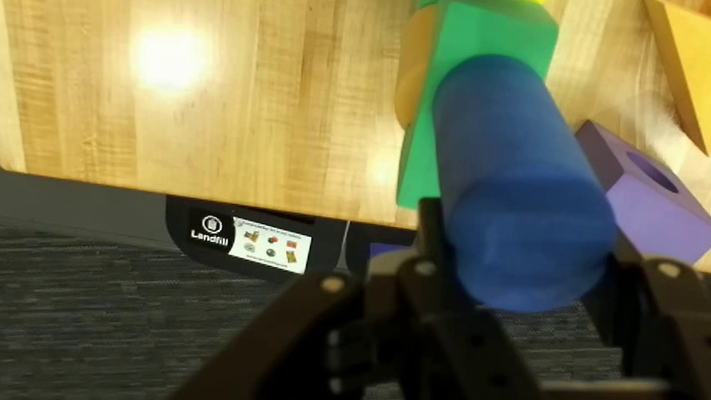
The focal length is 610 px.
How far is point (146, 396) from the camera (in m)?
1.938
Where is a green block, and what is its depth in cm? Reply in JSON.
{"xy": [487, 23], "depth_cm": 19.0}
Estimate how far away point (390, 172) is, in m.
0.427
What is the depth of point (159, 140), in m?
0.422
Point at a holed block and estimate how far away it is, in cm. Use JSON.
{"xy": [664, 222], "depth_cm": 34.7}
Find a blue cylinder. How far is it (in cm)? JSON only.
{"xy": [524, 201], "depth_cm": 13.4}
